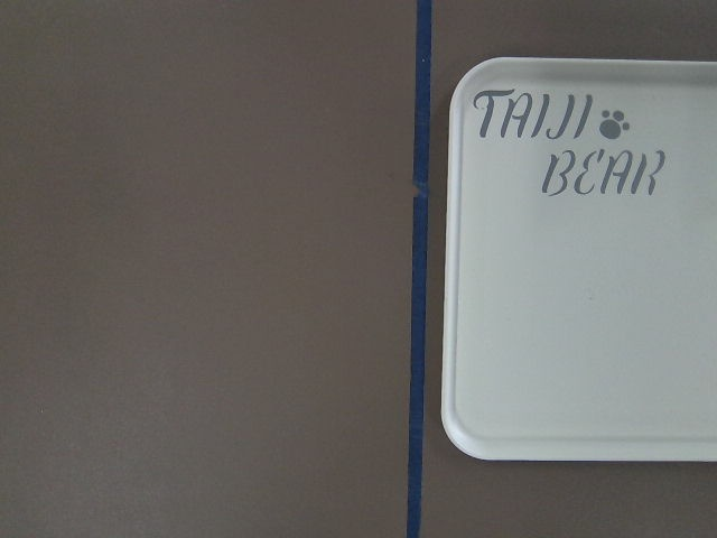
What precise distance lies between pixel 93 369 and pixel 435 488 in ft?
0.837

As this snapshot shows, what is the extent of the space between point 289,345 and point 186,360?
2.86 inches

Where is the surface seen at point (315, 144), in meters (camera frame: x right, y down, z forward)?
(-0.029, -0.086, 0.349)

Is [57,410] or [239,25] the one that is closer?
[239,25]

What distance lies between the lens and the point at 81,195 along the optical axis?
353mm

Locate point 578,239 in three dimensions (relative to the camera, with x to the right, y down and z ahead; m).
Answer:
(0.149, -0.022, 0.353)

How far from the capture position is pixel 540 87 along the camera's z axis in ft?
1.124

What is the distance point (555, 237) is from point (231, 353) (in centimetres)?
23.6

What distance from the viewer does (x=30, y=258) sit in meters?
0.357

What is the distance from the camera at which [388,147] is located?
1.144 feet

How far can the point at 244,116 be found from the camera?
0.347m

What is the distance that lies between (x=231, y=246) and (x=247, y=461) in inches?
6.03

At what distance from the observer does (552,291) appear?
0.356m

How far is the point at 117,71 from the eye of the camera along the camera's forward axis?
13.56 inches

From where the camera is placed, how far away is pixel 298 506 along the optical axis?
0.374 meters

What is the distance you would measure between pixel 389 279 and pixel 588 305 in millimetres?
138

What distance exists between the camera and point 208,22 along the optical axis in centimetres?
34.1

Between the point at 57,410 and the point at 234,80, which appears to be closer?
the point at 234,80

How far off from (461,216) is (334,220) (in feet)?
0.280

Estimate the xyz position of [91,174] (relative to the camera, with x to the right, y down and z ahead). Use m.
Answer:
(-0.181, -0.066, 0.351)
